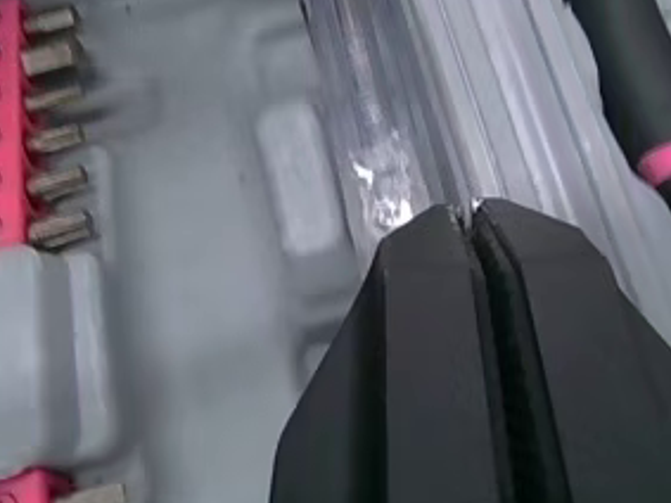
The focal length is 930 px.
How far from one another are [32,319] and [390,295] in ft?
0.221

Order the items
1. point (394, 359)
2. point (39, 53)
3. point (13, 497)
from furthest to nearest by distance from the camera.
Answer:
point (39, 53) → point (13, 497) → point (394, 359)

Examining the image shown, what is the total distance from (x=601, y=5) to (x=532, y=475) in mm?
88

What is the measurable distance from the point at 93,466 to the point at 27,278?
0.026 m

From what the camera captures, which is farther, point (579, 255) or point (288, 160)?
point (288, 160)

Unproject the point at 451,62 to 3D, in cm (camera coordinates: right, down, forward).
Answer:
(1.6, -2.7, 12.9)

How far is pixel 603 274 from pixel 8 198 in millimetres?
91

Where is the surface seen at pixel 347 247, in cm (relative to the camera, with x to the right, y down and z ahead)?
(0.2, -0.1, 12.8)

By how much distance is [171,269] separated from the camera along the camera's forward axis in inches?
5.24

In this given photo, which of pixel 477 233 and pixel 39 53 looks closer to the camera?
pixel 477 233

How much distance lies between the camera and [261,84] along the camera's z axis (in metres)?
0.143

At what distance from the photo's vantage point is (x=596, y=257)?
8.1cm

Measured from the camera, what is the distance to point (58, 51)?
14.7cm

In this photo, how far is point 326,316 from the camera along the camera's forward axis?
4.98 inches

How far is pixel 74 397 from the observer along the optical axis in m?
0.124

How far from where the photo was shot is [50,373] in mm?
124

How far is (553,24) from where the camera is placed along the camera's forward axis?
13.0 centimetres

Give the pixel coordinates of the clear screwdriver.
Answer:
[366,107]
